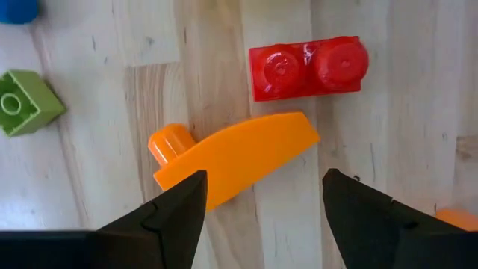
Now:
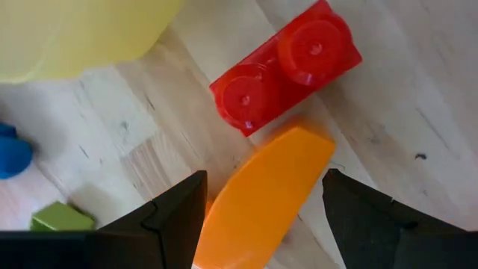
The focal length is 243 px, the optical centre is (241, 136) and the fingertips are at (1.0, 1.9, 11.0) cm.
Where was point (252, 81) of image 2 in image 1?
[292, 61]
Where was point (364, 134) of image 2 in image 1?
[330, 145]
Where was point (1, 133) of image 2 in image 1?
out of view
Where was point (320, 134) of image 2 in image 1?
[311, 126]
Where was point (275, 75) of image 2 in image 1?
[307, 66]
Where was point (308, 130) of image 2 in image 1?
[307, 119]
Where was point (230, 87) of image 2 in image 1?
[275, 56]
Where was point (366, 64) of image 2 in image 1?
[356, 96]
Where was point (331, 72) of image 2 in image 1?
[340, 86]
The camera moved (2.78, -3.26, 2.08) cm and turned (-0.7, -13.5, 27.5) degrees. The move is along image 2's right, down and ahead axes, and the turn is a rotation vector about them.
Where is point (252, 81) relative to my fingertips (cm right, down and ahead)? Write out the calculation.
In image 1: (292, 61)
Lens distortion: small
With the camera's turn undone = (292, 61) rotated by (0.7, 13.5, -27.5) degrees = (308, 23)
Disparity in y = 23 - 81 = -58 px
Pixels from centre = 23 - 136 = -113 px
Depth = (focal length * move down - pixels from centre * move ahead) / disparity = (243 * (-3.26) - (-113) * 2.08) / (-58) = (-792.18 - (-235.04)) / (-58) = -557.14 / (-58) = 9.6 cm
Right of the camera = (x - centre x) * depth / focal length = (252 - 241) * 9.6 / 243 = 0.4 cm
Down from the camera = (y - centre y) * depth / focal length = (81 - 136) * 9.6 / 243 = -2.2 cm
From the fingertips = (right, down, depth) - fingertips = (0.4, -2.2, 9.6) - (1.0, 1.9, 11.0) = (-0.6, -4.1, -1.4) cm
Would the fingertips close on that exact spot? no
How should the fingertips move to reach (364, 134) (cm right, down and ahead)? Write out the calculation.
In image 1: (330, 145)
Lens distortion: small
With the camera's turn undone = (330, 145) rotated by (0.7, 13.5, -27.5) degrees = (393, 81)
Disparity in y = 81 - 134 = -53 px
Pixels from centre = 81 - 136 = -55 px
Depth = (focal length * move down - pixels from centre * move ahead) / disparity = (243 * (-3.26) - (-55) * 2.08) / (-53) = (-792.18 - (-114.4)) / (-53) = -677.78 / (-53) = 12.8 cm
Right of the camera = (x - centre x) * depth / focal length = (364 - 241) * 12.8 / 243 = 6.5 cm
Down from the camera = (y - centre y) * depth / focal length = (134 - 136) * 12.8 / 243 = -0.1 cm
From the fingertips = (right, down, depth) - fingertips = (6.5, -0.1, 12.8) - (1.0, 1.9, 11.0) = (5.5, -2.0, 1.8) cm
Would the fingertips close on that exact spot? no
